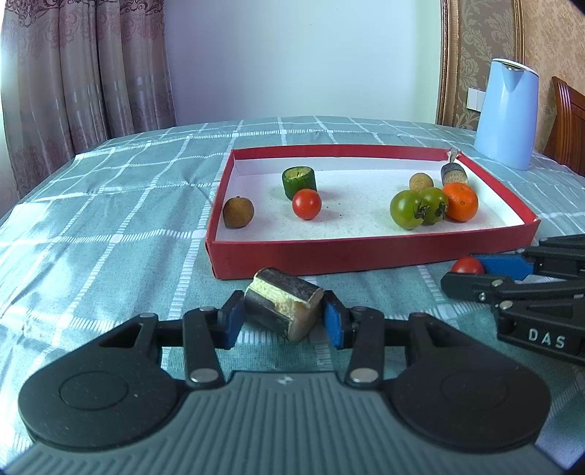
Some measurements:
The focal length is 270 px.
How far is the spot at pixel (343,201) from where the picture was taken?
0.272 m
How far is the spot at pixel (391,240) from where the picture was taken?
0.173 m
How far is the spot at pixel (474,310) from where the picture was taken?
0.153 m
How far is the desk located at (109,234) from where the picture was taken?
0.235 m
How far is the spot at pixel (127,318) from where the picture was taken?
0.153 m
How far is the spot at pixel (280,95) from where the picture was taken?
1.089 m
